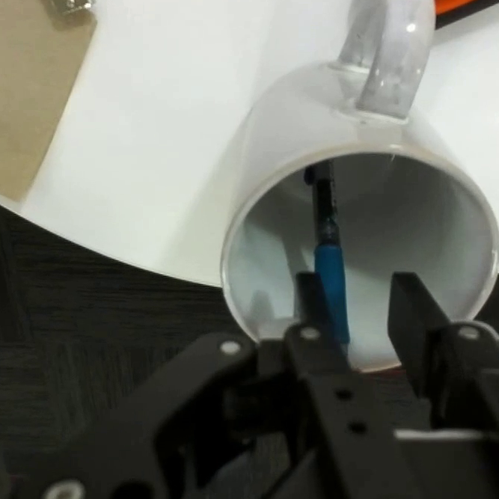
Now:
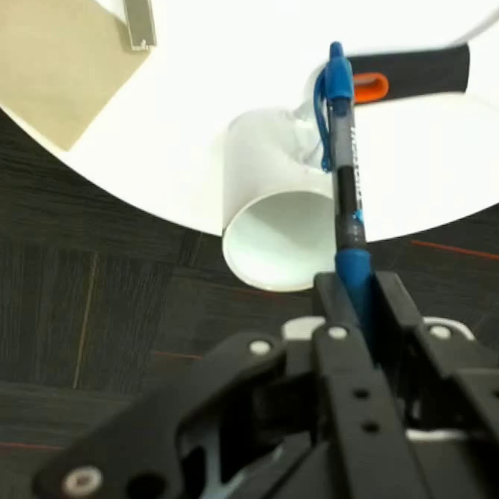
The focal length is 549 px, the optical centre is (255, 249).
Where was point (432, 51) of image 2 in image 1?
out of view
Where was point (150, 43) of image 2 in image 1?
[83, 0]
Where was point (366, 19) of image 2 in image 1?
out of view
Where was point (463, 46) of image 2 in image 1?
out of view
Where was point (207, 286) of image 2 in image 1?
hidden
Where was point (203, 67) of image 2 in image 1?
[185, 27]
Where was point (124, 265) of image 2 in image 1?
hidden
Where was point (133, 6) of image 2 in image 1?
out of view
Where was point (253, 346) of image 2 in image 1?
on the gripper
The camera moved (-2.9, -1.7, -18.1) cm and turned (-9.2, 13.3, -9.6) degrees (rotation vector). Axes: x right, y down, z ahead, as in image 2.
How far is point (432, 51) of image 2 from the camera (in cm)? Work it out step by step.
Same point in image 1: out of view, so can't triangulate
Depth ≈ 40.5 cm
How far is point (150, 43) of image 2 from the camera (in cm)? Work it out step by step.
Same point in image 1: (83, 0)
Lens distortion: small
With the camera's turn undone = (83, 0) rotated by (9.2, -13.3, 9.6) degrees = (-34, -195)
Shift in y = -195 − 43 = -238 px
Pixels from centre = -195 − 249 = -444 px
Depth = (focal length × move down − pixels from centre × move ahead) / shift = (549 × (-1.7) − (-444) × (-18.1)) / (-238) = (-933.3 − 8036.4) / (-238) = -8969.7 / (-238) = 37.7 cm
